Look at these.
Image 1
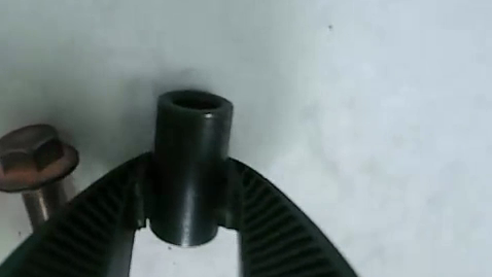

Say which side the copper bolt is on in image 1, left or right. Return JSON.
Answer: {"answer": "left"}
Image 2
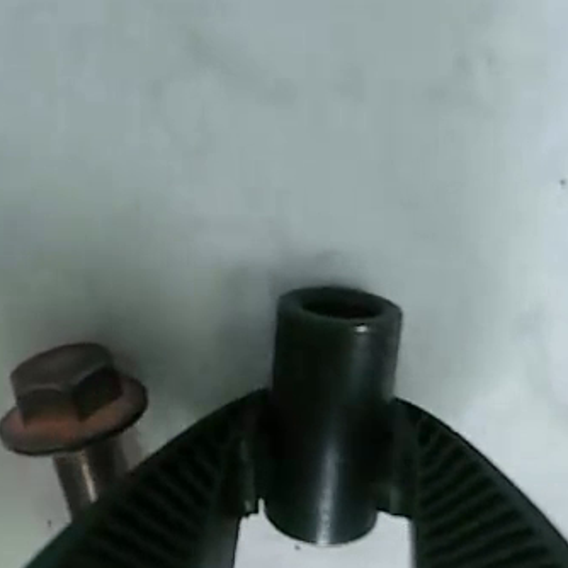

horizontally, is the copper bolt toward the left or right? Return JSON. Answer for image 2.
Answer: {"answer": "left"}
